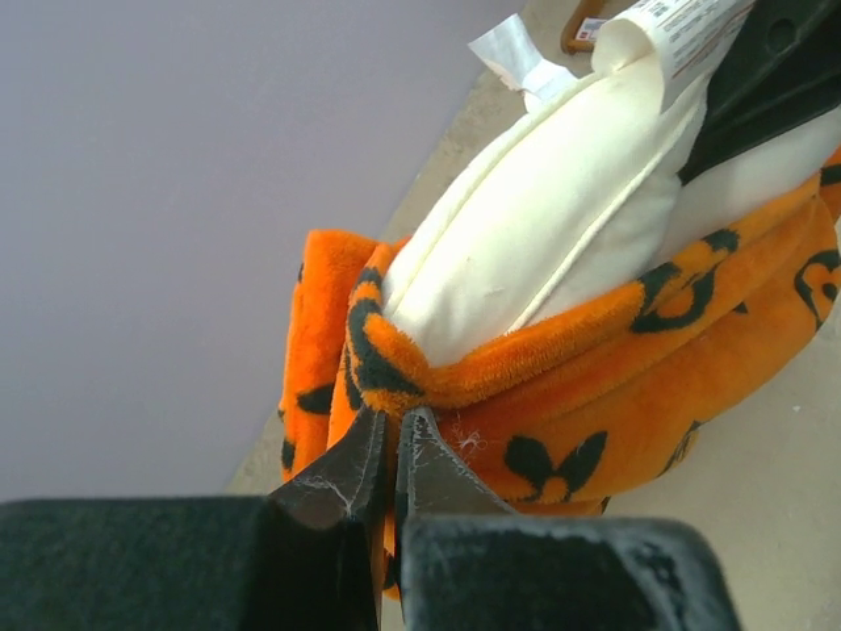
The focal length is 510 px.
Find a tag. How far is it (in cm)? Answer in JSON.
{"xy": [506, 49], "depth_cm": 24.3}
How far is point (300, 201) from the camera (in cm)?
72.3
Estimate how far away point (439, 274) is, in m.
0.149
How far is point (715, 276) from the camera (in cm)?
20.6
